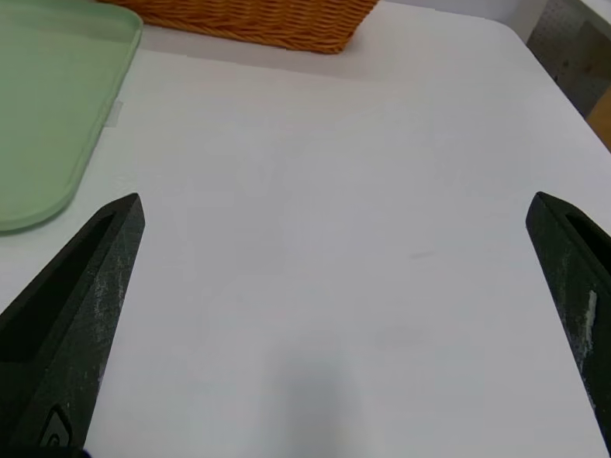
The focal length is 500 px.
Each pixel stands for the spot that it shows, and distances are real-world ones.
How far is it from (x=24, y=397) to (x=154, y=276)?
0.193m

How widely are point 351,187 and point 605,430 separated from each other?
256 millimetres

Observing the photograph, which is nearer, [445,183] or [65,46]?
[445,183]

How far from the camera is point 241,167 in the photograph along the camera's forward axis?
12.87 inches

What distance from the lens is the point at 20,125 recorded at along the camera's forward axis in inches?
12.30

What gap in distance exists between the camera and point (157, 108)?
0.355 metres

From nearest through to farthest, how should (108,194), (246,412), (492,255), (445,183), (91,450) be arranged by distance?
(91,450), (246,412), (108,194), (492,255), (445,183)

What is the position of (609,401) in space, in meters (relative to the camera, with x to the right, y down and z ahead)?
(0.051, 0.029, 0.086)

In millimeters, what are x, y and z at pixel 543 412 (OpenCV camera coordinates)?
(114, 88, 242)

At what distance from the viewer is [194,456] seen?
0.642 feet

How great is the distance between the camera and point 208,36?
44.6 cm

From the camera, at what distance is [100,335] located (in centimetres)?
9.1

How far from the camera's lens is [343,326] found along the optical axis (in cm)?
25.4

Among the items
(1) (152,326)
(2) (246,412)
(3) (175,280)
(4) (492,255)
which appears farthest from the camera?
(4) (492,255)

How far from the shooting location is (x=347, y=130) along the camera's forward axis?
1.249 ft

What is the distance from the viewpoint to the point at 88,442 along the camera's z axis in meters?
0.191

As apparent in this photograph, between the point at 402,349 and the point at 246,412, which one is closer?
the point at 246,412

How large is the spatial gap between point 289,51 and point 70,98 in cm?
20.0

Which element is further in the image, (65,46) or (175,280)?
(65,46)

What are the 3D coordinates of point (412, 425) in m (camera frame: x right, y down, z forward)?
(0.047, 0.087, 0.223)

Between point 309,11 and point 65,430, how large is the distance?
1.347 ft

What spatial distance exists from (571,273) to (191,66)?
0.365m
